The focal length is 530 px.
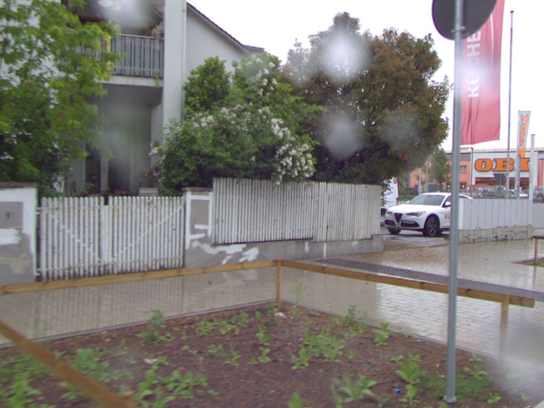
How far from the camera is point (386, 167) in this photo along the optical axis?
12.9 m

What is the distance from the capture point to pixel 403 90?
11.6 metres

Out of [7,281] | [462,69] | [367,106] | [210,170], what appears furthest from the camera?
[367,106]

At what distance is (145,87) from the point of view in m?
12.7

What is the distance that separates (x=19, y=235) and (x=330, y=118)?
311 inches

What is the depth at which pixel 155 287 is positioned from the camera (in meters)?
8.58

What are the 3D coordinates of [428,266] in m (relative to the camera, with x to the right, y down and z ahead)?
(3.09, 1.20, 10.67)

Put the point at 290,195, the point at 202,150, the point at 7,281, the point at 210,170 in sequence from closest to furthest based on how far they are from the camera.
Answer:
the point at 7,281
the point at 202,150
the point at 210,170
the point at 290,195

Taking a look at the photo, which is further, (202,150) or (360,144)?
(360,144)

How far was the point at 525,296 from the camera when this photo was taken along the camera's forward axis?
8137 mm

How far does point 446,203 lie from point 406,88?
31.2 ft

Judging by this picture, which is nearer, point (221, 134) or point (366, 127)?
point (221, 134)

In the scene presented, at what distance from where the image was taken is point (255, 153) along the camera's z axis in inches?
394

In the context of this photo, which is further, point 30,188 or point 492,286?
point 492,286

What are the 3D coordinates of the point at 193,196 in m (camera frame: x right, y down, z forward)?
(-1.37, -0.13, 9.23)

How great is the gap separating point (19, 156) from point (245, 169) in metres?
4.05

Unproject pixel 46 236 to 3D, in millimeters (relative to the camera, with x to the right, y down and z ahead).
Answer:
(-3229, 455, 7505)

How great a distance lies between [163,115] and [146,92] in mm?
1497

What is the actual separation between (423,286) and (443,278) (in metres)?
0.96

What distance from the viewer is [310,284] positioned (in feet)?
27.1

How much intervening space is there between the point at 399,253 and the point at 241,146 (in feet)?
16.4

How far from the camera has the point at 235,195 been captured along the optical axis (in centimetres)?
1007

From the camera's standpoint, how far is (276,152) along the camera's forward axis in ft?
33.1
